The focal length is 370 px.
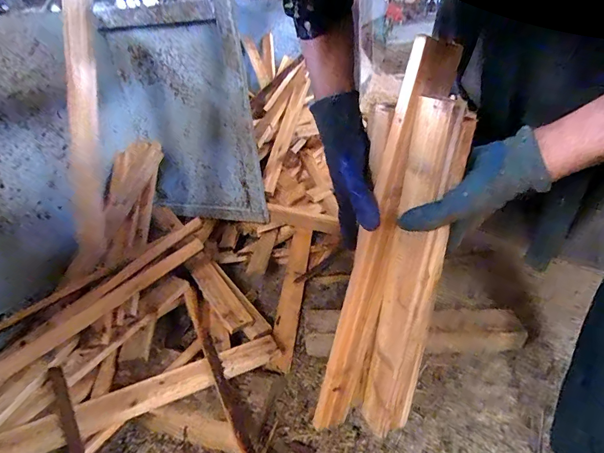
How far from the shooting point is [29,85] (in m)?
0.680

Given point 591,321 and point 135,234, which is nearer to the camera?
point 591,321

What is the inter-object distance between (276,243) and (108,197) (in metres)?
0.438

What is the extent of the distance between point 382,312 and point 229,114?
1.941 feet

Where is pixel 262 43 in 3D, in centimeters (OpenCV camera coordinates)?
(-14.8, -67.9, 136.0)

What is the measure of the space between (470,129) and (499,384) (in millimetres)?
575

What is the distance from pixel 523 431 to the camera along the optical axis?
630 mm

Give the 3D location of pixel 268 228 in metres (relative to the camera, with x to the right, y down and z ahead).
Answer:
(-0.093, 0.006, 1.018)

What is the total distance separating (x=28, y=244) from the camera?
70.7cm

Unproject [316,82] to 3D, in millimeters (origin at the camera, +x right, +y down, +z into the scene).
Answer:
(18, -170, 432)

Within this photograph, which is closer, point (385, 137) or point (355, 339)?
point (385, 137)

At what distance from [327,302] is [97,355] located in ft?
1.693

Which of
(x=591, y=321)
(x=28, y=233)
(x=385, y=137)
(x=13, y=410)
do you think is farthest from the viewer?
(x=28, y=233)

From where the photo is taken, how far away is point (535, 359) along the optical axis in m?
0.750

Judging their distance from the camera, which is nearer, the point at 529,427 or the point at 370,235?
the point at 370,235

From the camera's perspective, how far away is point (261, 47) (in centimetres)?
135.8

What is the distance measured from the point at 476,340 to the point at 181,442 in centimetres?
59.7

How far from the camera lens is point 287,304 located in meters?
0.857

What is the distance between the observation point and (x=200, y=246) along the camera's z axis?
79.5 cm

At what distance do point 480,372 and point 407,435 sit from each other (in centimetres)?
20.6

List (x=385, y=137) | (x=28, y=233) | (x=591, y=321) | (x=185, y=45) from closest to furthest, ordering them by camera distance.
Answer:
(x=385, y=137), (x=591, y=321), (x=28, y=233), (x=185, y=45)

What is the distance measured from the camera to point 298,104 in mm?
1146

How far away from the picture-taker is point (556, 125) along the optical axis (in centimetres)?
33.1
